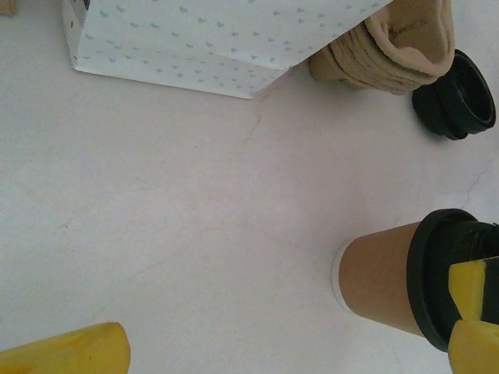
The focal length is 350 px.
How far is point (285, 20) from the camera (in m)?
0.159
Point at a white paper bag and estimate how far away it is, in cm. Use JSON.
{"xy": [227, 47], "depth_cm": 17.9}
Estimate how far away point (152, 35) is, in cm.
16.3
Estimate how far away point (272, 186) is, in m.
0.254
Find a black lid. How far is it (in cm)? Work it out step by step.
Location: (450, 237)
Edge pixels: (414, 315), (475, 220)
Apparent size = sqrt((475 - 414)^2 + (315 - 220)^2) = 113 px
Actual size: about 6.9 cm
Distance = focal length * actual size / apparent size = 350 * 6.9 / 113 = 21.4 cm
